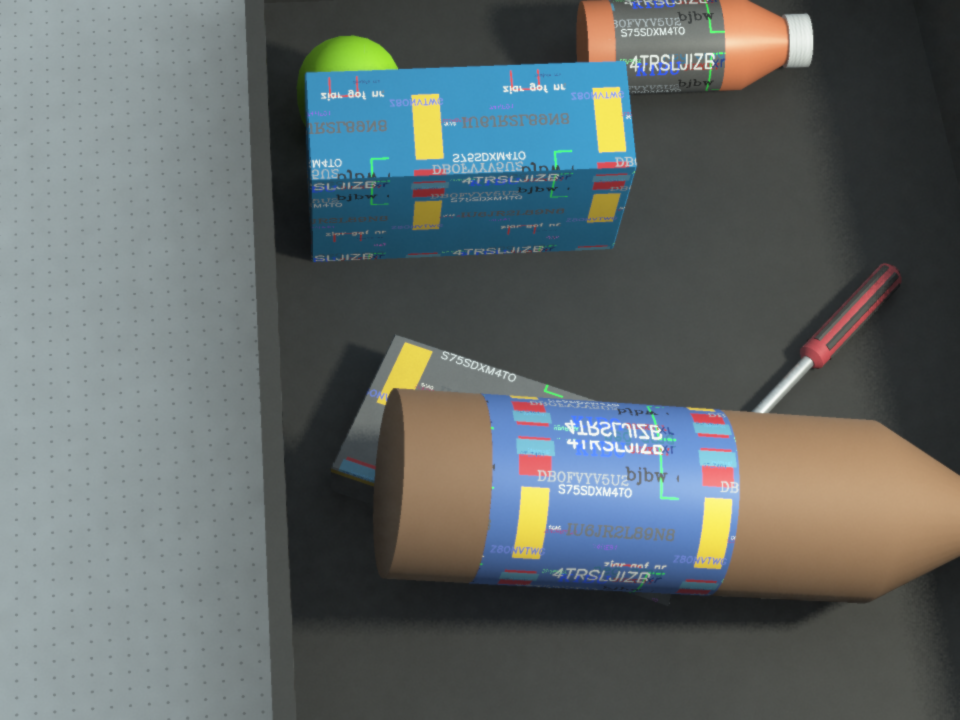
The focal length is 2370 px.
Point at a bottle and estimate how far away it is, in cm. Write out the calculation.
Location: (691, 42)
Edge pixels: (576, 47), (812, 47)
Size in pixels = 812 - 576 = 236 px
True size ≈ 13.2 cm
Distance from the camera = focal length * true size / size in pixels = 2370 * 13.2 / 236 = 132.6 cm
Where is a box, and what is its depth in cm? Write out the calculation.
Location: (467, 160)
Edge pixels: (307, 167), (634, 153)
Size in pixels = sqrt((634 - 307)^2 + (167 - 153)^2) = 327 px
True size ≈ 16.4 cm
Distance from the camera = focal length * true size / size in pixels = 2370 * 16.4 / 327 = 118.9 cm
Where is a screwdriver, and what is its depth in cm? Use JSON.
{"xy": [838, 329], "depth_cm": 124.3}
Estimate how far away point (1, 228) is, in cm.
128.0
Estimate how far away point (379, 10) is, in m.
1.375
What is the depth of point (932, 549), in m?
1.113
